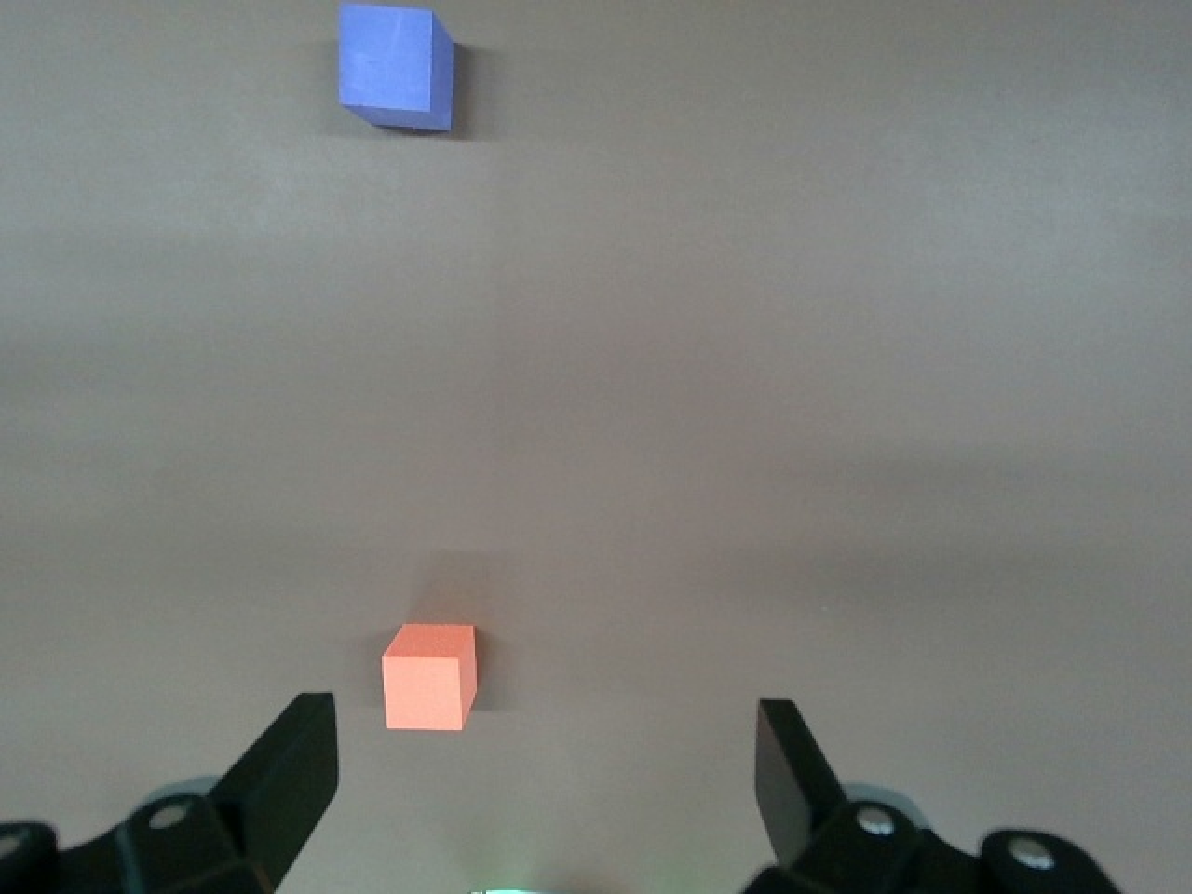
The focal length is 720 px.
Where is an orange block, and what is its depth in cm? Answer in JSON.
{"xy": [429, 662], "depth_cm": 55.5}
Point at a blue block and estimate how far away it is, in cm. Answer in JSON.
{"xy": [395, 47], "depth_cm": 45.5}
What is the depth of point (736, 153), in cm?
52.2
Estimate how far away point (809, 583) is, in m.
0.592
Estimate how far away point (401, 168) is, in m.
0.529
